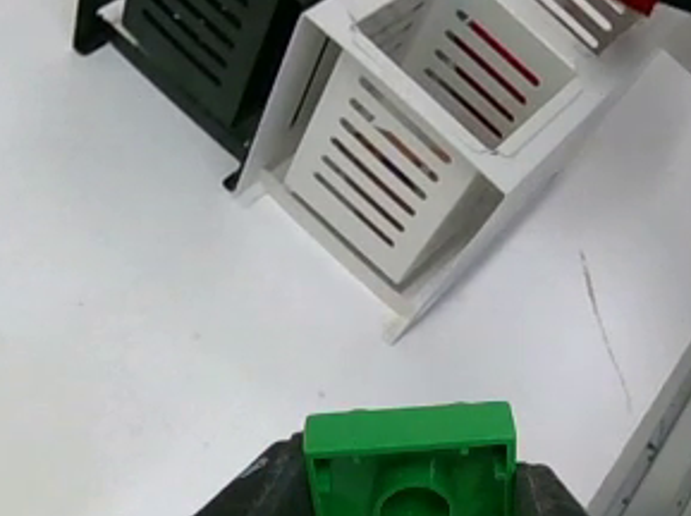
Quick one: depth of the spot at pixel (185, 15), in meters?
0.445 meters from the camera.
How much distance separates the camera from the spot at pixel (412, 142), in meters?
Depth: 0.396 meters.
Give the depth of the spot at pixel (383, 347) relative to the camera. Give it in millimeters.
Its depth is about 466 millimeters.
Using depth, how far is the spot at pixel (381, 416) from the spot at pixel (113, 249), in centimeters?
The distance is about 32.6 centimeters.
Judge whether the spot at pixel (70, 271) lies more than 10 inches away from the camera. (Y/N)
Y.
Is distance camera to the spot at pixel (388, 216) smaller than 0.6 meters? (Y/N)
Y.
